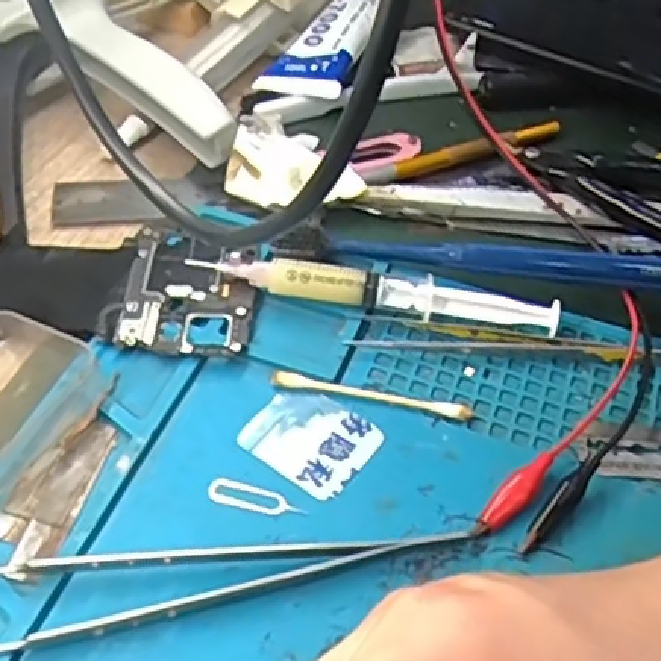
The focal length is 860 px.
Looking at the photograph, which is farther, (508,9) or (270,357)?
(508,9)

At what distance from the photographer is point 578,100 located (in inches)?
17.18

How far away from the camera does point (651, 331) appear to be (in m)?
0.33

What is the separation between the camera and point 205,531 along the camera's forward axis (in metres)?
0.27

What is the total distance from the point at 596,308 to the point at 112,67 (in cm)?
22.9

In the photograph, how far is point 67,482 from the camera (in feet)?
0.93

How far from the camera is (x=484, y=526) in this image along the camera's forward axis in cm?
27.3

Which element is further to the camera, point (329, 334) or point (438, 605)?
point (329, 334)

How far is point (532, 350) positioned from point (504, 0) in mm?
338

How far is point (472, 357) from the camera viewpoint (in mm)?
322

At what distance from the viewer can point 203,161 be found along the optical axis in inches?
14.99

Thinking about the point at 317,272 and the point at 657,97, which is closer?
the point at 317,272

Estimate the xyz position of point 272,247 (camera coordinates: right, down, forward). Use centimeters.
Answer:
(-2.3, -3.3, 34.3)

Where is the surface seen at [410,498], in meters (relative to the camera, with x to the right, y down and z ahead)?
(0.026, 0.055, 0.284)

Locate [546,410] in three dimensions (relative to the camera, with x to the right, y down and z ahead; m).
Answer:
(0.078, 0.029, 0.309)

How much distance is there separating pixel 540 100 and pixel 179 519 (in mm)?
291

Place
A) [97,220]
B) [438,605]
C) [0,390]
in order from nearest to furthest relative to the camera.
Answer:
1. [438,605]
2. [0,390]
3. [97,220]

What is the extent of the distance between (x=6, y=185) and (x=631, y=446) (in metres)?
0.26

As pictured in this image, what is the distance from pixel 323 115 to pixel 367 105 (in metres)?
0.27

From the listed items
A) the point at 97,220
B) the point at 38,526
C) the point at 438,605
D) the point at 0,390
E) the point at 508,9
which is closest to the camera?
the point at 438,605

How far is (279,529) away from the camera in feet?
0.90

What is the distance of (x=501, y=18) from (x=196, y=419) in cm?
40.9

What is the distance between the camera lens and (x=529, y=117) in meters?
0.44
